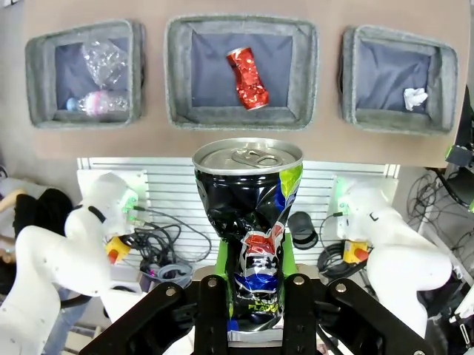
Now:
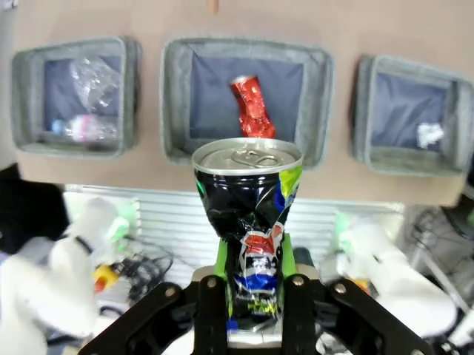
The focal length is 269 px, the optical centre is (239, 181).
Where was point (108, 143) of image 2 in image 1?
[118, 114]
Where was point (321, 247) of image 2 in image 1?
[320, 211]
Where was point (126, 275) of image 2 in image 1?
[137, 246]
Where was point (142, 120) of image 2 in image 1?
[149, 93]
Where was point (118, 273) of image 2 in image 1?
[129, 245]
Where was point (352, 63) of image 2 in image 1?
[338, 34]
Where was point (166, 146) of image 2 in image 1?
[171, 113]
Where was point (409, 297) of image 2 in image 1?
[404, 251]
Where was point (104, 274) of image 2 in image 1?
[115, 247]
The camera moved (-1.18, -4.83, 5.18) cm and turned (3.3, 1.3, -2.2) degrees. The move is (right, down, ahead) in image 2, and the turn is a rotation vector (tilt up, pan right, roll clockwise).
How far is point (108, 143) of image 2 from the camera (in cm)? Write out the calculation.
Same point in image 1: (118, 114)
Lens distortion: too large to triangulate
Depth by eye ≈ 47.2 cm
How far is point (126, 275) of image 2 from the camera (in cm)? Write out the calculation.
Same point in image 1: (137, 246)
Lens distortion: too large to triangulate
Depth by eye ≈ 82.2 cm
